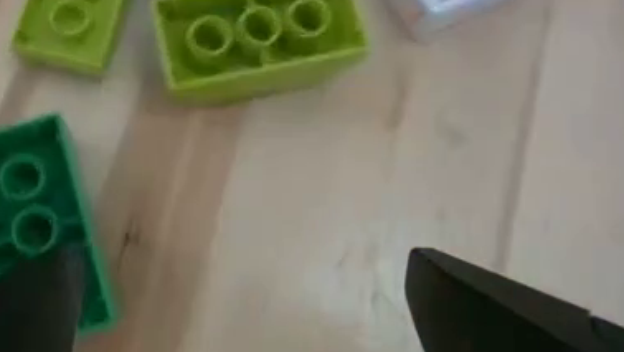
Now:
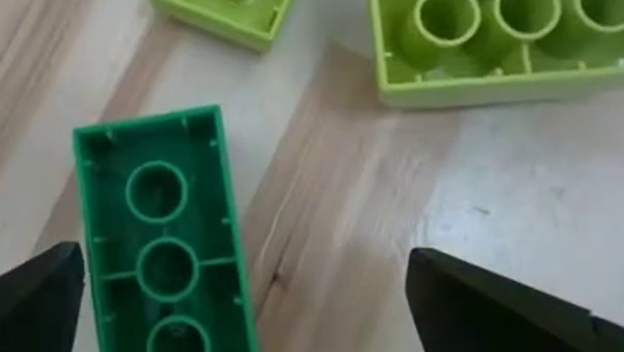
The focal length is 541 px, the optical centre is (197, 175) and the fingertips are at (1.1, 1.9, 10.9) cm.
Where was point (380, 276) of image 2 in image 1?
[204, 223]
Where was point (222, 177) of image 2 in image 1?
[65, 159]
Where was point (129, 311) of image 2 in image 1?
[14, 266]
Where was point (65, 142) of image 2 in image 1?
out of view
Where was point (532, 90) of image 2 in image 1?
[273, 78]
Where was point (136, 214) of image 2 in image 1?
[7, 195]
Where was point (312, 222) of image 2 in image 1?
[150, 193]
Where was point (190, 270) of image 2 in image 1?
[51, 228]
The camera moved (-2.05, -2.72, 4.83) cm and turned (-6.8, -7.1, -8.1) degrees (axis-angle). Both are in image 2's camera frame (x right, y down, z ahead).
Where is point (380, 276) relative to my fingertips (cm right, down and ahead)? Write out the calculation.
Same point in image 1: (204, 223)
Lens distortion: small
With the camera's turn undone = (204, 223) rotated by (6.8, 7.1, 8.1) degrees = (269, 164)
Parallax in y = 164 - 276 = -112 px
Pixels from centre = 164 - 175 = -11 px
Depth = (focal length * move down - pixels from centre * move ahead) / parallax = (541 * (-2.72) - (-11) * 4.83) / (-112) = (-1471.52 - (-53.13)) / (-112) = -1418.39 / (-112) = 12.7 cm
Right of the camera = (x - centre x) * depth / focal length = (380 - 197) * 12.7 / 541 = 4.3 cm
Down from the camera = (y - centre y) * depth / focal length = (276 - 175) * 12.7 / 541 = 2.4 cm
From the fingertips = (right, down, depth) - fingertips = (4.3, 2.4, 12.7) - (1.1, 1.9, 10.9) = (3.2, 0.5, 1.8) cm
Is that point where the fingertips would close? maybe
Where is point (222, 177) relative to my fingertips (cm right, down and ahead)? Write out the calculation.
Same point in image 1: (65, 159)
Lens distortion: small
With the camera's turn undone = (65, 159) rotated by (6.8, 7.1, 8.1) degrees = (141, 82)
Parallax in y = 82 - 177 = -95 px
Pixels from centre = 82 - 175 = -93 px
Depth = (focal length * move down - pixels from centre * move ahead) / parallax = (541 * (-2.72) - (-93) * 4.83) / (-95) = (-1471.52 - (-449.19)) / (-95) = -1022.33 / (-95) = 10.8 cm
Right of the camera = (x - centre x) * depth / focal length = (222 - 197) * 10.8 / 541 = 0.5 cm
Down from the camera = (y - centre y) * depth / focal length = (177 - 175) * 10.8 / 541 = 0.0 cm
From the fingertips = (right, down, depth) - fingertips = (0.5, 0.0, 10.8) - (1.1, 1.9, 10.9) = (-0.6, -1.9, -0.1) cm
Is that point where the fingertips would close? maybe
